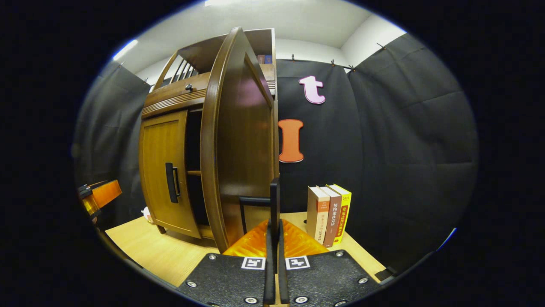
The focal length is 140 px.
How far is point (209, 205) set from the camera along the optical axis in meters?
0.114

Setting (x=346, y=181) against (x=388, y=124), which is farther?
(x=346, y=181)

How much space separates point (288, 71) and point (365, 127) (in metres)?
0.792

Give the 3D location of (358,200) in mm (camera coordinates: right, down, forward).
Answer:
(643, 392, 826)

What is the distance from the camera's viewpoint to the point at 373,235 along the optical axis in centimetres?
59.2

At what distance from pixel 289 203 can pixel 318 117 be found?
28.02 inches

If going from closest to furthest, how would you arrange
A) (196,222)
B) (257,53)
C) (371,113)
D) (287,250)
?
(287,250) < (196,222) < (257,53) < (371,113)

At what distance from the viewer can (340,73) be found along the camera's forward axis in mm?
924

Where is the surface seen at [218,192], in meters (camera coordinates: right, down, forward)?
(-0.051, 0.041, 0.116)

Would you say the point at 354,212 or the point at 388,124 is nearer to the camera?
the point at 388,124

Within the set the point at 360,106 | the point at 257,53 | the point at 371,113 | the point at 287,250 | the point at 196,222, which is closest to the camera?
the point at 287,250

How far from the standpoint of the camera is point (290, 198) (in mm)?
878

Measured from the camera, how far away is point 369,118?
2.619ft

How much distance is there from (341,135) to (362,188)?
0.477 metres

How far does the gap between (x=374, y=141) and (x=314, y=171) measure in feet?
1.653

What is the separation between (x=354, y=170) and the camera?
850 millimetres

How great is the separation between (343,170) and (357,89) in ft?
2.604

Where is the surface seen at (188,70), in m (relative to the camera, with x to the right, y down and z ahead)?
(-0.556, -0.628, 0.618)

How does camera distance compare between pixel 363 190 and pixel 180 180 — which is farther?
pixel 363 190

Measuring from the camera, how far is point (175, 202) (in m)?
0.325

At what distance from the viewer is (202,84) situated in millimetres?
368

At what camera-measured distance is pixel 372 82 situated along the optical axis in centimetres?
71.1

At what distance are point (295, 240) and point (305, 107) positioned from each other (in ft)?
3.155
